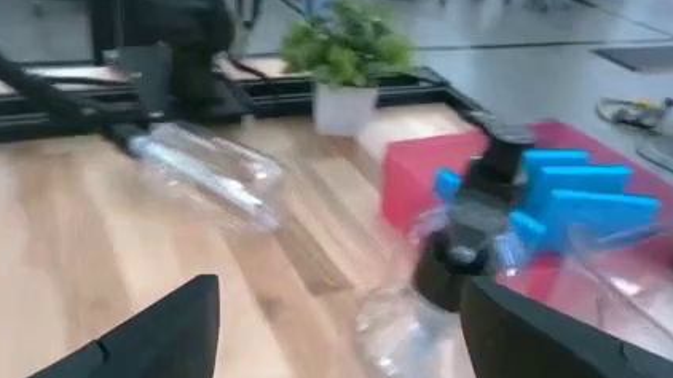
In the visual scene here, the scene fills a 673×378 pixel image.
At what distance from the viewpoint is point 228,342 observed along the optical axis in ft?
1.183

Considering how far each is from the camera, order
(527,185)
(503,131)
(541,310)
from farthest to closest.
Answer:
(527,185) > (503,131) > (541,310)

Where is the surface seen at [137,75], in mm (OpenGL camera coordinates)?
(-243, 139, -622)

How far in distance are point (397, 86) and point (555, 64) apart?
11.220 ft

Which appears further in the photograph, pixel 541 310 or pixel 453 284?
pixel 453 284

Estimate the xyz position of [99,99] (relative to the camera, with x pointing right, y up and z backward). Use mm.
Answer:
(-273, 103, -580)

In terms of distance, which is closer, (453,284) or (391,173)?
(453,284)

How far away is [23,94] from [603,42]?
4786 mm

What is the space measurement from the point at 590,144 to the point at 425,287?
0.438 meters

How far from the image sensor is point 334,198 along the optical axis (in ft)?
1.743

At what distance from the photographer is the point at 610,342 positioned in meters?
0.077

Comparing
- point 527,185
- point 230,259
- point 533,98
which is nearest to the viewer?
point 230,259

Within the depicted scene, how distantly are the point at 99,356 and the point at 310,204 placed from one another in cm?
44.8

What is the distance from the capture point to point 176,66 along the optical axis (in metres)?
0.575

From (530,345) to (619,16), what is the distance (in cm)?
575.5

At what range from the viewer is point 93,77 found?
63.4cm

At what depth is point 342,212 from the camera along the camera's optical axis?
0.512 meters

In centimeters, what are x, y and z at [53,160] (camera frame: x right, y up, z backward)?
(-28.7, 2.9, -50.4)

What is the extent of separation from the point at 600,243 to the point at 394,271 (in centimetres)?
15.8

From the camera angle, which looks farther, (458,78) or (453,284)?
(458,78)

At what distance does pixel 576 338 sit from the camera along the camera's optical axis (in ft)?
0.255

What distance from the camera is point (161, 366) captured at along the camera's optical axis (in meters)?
0.070

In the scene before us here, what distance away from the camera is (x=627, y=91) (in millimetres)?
3545
